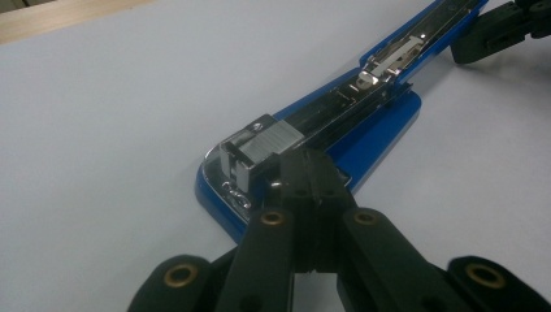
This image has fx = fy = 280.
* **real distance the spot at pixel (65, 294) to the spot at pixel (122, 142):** 2.8 in.
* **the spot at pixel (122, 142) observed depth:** 5.6 in.
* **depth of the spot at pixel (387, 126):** 5.8 in.
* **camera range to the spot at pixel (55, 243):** 4.3 in.
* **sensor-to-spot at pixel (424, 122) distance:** 6.6 in.
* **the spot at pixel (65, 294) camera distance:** 3.9 in.
